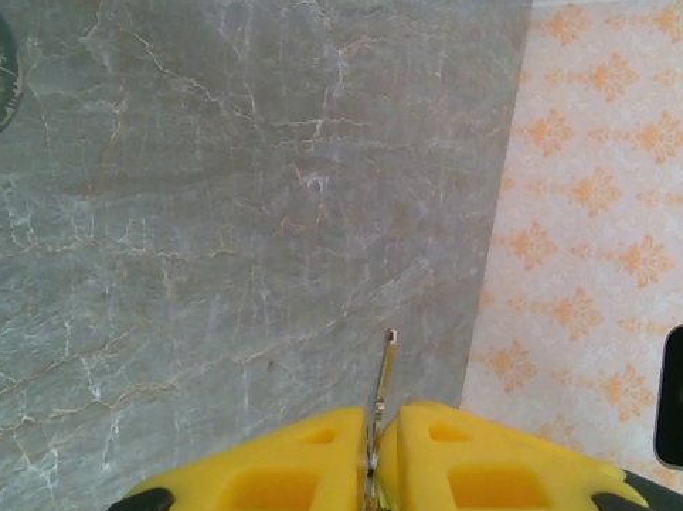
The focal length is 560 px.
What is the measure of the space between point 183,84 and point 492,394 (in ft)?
1.765

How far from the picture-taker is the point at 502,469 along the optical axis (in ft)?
0.233

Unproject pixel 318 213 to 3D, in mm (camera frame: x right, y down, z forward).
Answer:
(-13, -24, 317)

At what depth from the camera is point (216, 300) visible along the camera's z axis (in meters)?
0.259

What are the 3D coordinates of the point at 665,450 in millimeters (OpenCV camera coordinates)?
(92, 55, 155)

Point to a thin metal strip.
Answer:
[386,367]

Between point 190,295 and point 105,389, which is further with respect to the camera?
point 190,295

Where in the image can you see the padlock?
(381,398)

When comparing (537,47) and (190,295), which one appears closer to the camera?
(190,295)

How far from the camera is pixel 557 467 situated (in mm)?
69

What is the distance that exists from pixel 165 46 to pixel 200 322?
0.117m

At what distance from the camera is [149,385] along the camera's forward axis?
234 millimetres

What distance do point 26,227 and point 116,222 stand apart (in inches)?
1.29

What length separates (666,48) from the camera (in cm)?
60.2

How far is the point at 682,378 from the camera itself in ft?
0.513

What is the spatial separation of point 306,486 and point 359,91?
0.961ft

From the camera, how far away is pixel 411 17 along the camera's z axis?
14.82 inches

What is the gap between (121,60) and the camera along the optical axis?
0.198m

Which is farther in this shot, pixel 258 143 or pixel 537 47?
pixel 537 47
